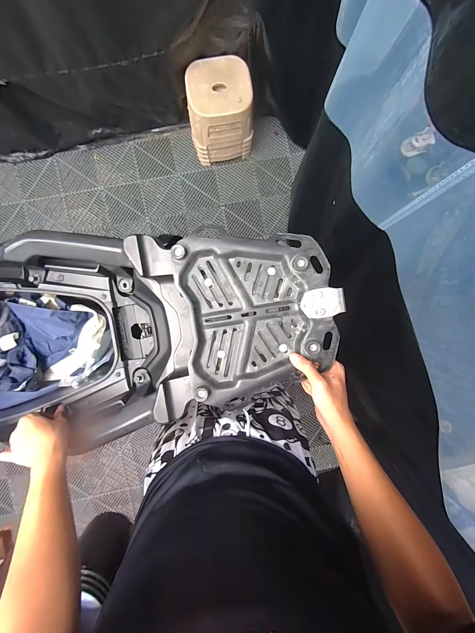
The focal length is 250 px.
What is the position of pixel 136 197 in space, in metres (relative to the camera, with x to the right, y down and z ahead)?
(-0.536, -0.632, 1.343)

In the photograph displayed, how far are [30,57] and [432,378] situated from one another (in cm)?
153.0

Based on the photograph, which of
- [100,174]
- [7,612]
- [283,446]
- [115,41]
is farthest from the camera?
[100,174]

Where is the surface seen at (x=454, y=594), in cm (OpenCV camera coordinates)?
(24.1, 30.8, 28.1)

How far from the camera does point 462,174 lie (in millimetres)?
448

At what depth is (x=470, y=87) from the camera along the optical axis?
13.95 inches

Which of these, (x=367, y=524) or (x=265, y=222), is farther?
(x=265, y=222)

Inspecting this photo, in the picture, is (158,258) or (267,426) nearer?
(158,258)

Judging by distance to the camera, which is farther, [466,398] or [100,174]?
[100,174]

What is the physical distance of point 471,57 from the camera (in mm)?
345

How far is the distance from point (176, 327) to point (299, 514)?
0.329m

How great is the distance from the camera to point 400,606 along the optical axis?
289 mm

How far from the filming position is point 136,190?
52.98 inches

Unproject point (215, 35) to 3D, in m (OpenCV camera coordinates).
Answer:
(-0.081, -1.031, 0.930)

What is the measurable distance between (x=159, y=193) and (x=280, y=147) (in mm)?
688

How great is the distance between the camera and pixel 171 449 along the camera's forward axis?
545 millimetres

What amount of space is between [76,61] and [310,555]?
55.17 inches

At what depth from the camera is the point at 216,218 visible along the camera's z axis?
53.46 inches

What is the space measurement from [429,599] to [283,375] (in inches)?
11.37

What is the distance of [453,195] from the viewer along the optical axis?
503 mm

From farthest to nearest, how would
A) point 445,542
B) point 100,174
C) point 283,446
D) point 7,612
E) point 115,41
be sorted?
point 100,174 → point 115,41 → point 445,542 → point 283,446 → point 7,612

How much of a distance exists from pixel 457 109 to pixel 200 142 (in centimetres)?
106.2

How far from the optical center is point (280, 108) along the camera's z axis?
3.645 feet
